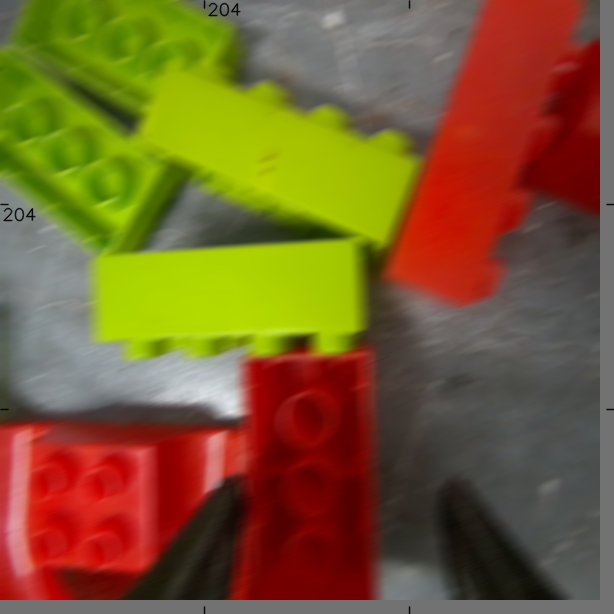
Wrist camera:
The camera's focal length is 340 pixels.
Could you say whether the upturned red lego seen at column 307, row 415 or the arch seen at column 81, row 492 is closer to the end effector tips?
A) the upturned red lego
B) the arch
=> A
